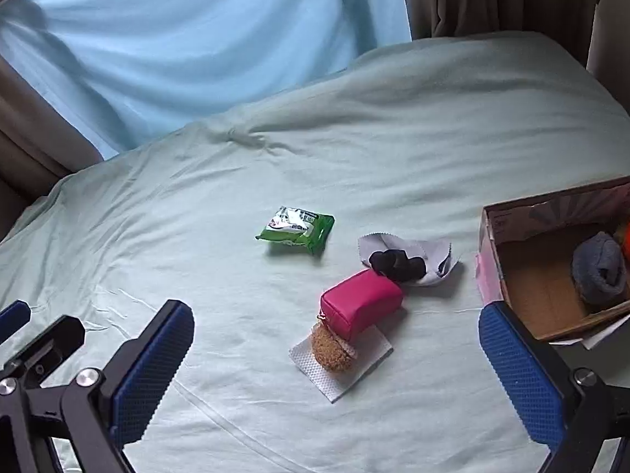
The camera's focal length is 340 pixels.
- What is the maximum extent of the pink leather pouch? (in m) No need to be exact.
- 0.10 meters.
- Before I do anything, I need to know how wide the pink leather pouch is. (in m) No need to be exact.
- 0.07 meters.
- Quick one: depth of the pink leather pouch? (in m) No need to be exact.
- 0.40 meters.
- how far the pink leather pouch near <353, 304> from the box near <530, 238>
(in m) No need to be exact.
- 0.27 meters.
